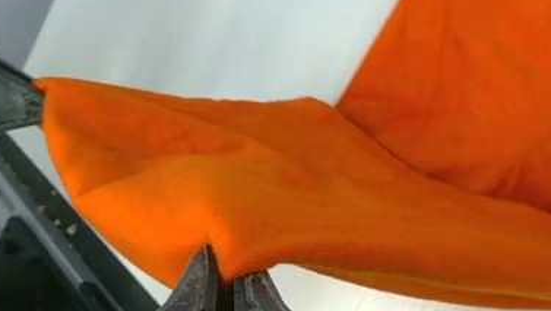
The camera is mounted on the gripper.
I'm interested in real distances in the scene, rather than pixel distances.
[request] What's the spatial distance between pixel (203,289) and pixel (355,91)? Reply in plain English.
[reply] The 3D distance between pixel (203,289) and pixel (355,91) comes to 282 mm.
[request] Next: pixel (219,246) or pixel (259,54), which is closer to the camera? Reply in plain English.
[reply] Out of pixel (219,246) and pixel (259,54), closest to the camera is pixel (219,246).
[request] Estimate, in the real 3D scene, the distance from pixel (247,28) to pixel (217,213). Reply in plain English.
[reply] As the crow flies, pixel (247,28) to pixel (217,213) is 350 mm.
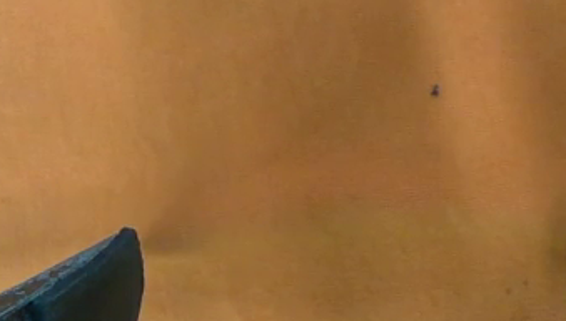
[request] What's the spatial distance between pixel (528,10) and pixel (29,4)? Reply in plain English.
[reply] The 3D distance between pixel (528,10) and pixel (29,4) comes to 104 mm.
[request] Next: pixel (254,270) or pixel (528,10), which is closer to the camera? Reply in plain English.
[reply] Out of pixel (254,270) and pixel (528,10), closest to the camera is pixel (528,10).
[request] Estimate, in the real 3D scene, the distance from pixel (419,69) to pixel (535,318). Reply in plain English.
[reply] As the crow flies, pixel (419,69) to pixel (535,318) is 58 mm.
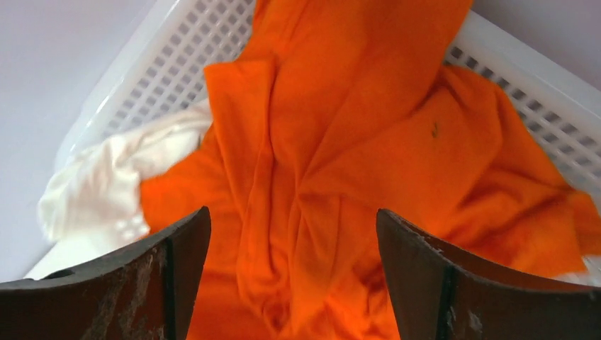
[request] What's the spatial distance between pixel (3,254) and pixel (118,316)? Reply in plain English.
[reply] The 3D distance between pixel (3,254) and pixel (118,316) comes to 378 mm.
[request] Next: pixel (3,254) or pixel (49,236), which is closer to the camera? Reply in plain English.
[reply] Out of pixel (3,254) and pixel (49,236), closest to the camera is pixel (49,236).
[request] Estimate, in the real 3D scene, the distance from pixel (212,137) to pixel (397,310). Reply in plain English.
[reply] As the crow flies, pixel (212,137) to pixel (397,310) is 171 mm.
